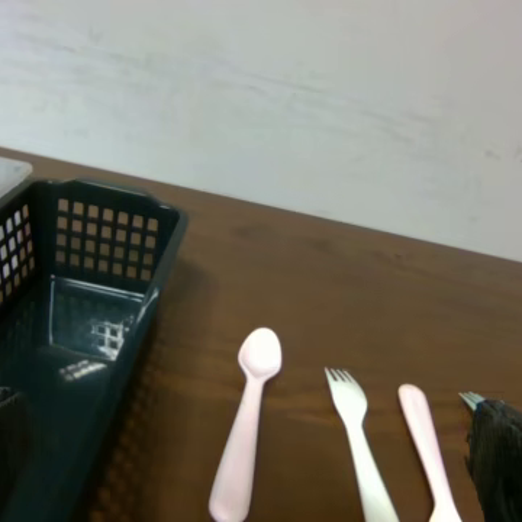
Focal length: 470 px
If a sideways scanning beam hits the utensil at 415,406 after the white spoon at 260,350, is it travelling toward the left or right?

right

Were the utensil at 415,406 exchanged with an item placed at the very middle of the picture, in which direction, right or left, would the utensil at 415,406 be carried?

left

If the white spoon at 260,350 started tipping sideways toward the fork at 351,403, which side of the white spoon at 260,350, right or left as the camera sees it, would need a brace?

right

